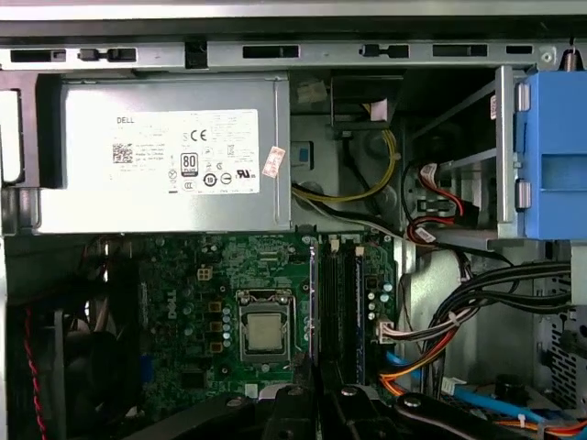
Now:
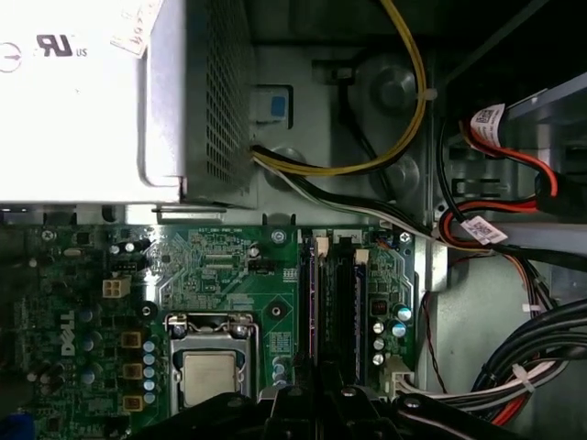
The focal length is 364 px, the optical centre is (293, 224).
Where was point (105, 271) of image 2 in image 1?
[195, 264]
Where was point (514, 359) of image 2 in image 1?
[450, 309]
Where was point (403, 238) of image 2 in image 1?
[386, 239]
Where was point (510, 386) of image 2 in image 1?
[446, 323]
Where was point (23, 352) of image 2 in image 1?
[143, 317]
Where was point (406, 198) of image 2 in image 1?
[388, 213]
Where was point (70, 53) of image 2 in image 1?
[248, 176]
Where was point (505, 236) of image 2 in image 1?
[434, 238]
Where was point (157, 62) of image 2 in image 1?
[281, 179]
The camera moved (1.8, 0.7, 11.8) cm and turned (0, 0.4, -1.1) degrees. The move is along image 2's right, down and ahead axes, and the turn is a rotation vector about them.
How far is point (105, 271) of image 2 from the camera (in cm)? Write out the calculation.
Same point in image 1: (195, 264)
Lens distortion: small
With the camera's turn undone = (195, 264) rotated by (0, -0.4, 1.1) degrees = (192, 262)
Shift in x = 192 - 105 = 87 px
Pixels from centre = 192 - 293 = -101 px
Depth = (focal length × move right - pixels from centre × move ahead) / shift = (364 × 1.8 - (-101) × 11.8) / 87 = (655.2 - (-1191.8)) / 87 = 1847 / 87 = 21.2 cm
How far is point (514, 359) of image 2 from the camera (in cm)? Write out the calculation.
Same point in image 1: (450, 309)
Lens distortion: small
With the camera's turn undone = (450, 309) rotated by (0, -0.4, 1.1) degrees = (445, 312)
Shift in x = 445 - 514 = -69 px
Pixels from centre = 445 - 293 = 152 px
Depth = (focal length × move right - pixels from centre × move ahead) / shift = (364 × 1.8 - 152 × 11.8) / (-69) = (655.2 - 1793.6) / (-69) = -1138.4 / (-69) = 16.5 cm
